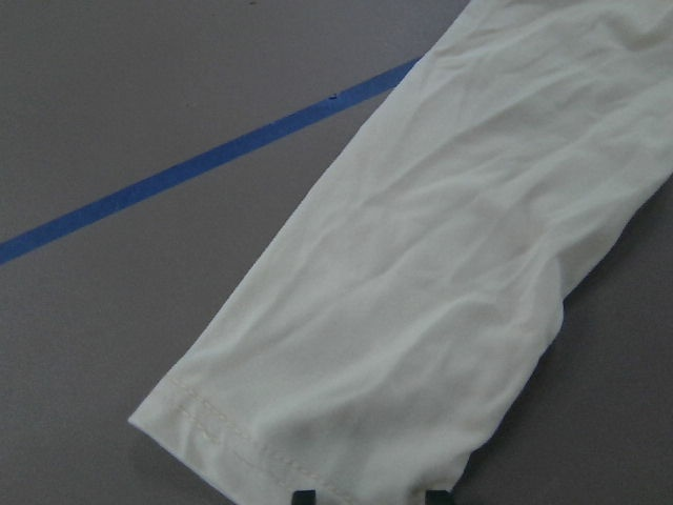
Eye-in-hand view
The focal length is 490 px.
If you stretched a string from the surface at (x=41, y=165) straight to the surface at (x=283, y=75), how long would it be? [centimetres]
About 11.8 centimetres, straight-line.
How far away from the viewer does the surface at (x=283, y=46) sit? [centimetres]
Roughly 23.9 centimetres.
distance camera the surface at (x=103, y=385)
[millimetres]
It's about 179 millimetres away.
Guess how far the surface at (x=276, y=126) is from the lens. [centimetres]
22.1 centimetres from the camera.
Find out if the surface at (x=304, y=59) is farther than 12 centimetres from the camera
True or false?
true
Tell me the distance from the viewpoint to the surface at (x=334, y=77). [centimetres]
I'd estimate 23.0 centimetres.
